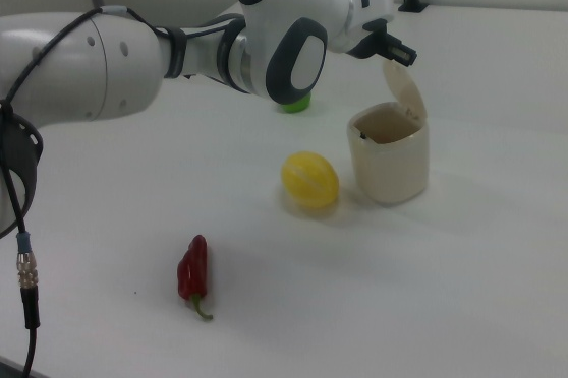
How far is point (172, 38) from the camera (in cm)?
76.2
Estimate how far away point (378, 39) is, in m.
0.883
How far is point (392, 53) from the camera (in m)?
0.913
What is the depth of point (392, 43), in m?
0.905
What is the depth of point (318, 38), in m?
0.770
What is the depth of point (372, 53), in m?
0.897
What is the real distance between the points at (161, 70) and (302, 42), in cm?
18.9
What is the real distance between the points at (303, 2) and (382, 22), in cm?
12.4
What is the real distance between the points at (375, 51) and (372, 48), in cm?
1.1
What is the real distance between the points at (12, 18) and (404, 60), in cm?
53.4
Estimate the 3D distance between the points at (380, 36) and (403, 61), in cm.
5.8
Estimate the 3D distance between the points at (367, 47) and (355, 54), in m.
0.022
